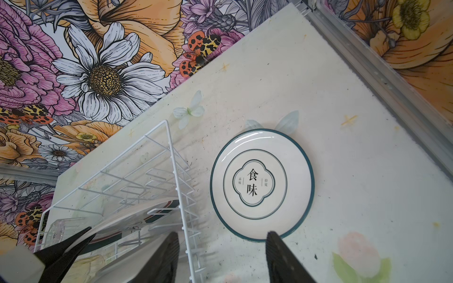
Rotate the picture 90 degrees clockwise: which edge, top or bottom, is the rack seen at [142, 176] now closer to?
top
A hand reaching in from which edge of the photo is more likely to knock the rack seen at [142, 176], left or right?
left
